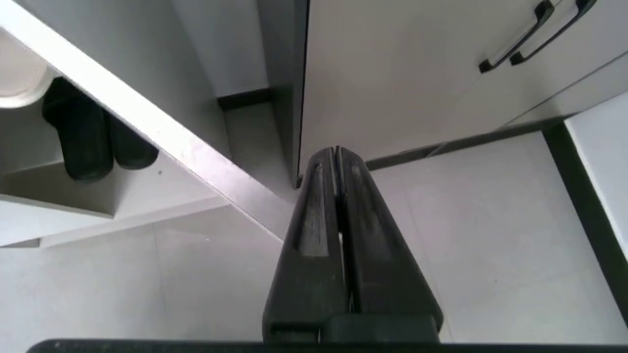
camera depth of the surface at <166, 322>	37.8 inches
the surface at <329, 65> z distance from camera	12.5 inches
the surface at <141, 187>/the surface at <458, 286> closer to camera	The surface at <141, 187>
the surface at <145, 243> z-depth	38.4 inches
